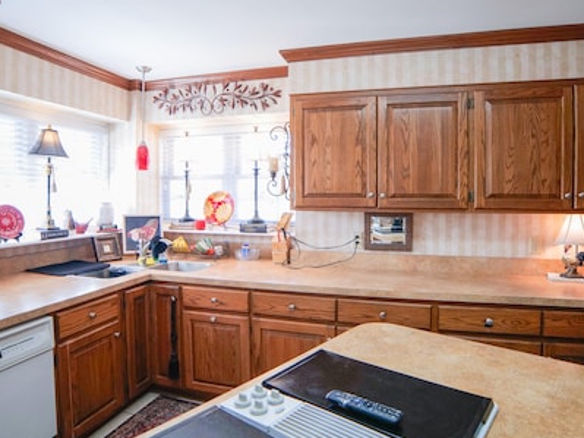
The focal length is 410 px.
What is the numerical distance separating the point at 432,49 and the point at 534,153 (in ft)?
2.93

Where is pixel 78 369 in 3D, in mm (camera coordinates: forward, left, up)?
(2237, 1155, -812)

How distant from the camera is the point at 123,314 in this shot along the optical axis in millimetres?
2575

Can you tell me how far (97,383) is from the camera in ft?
7.78

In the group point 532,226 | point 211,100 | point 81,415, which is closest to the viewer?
point 81,415

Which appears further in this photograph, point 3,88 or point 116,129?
point 116,129

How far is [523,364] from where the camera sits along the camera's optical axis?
1.22m

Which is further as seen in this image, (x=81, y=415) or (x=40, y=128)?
(x=40, y=128)

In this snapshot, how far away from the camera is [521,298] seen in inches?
85.6

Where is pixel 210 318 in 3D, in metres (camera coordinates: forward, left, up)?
(2.67, 0.53, -0.64)

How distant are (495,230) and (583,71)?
3.52 ft

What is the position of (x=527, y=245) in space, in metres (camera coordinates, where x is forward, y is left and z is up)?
(2.68, -1.55, -0.17)

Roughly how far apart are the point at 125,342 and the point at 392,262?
1.85 m

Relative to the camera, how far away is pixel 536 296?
2170 millimetres

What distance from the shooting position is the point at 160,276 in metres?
2.76

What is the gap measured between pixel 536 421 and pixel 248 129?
2.95 meters

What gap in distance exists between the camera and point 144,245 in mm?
3191

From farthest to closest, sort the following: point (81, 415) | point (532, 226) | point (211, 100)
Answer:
point (211, 100)
point (532, 226)
point (81, 415)

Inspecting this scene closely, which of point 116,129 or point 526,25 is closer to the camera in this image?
point 526,25

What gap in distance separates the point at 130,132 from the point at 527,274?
3250 millimetres

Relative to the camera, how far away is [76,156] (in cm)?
326

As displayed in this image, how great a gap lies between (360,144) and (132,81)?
6.91 feet

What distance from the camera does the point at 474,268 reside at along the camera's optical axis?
2752 mm
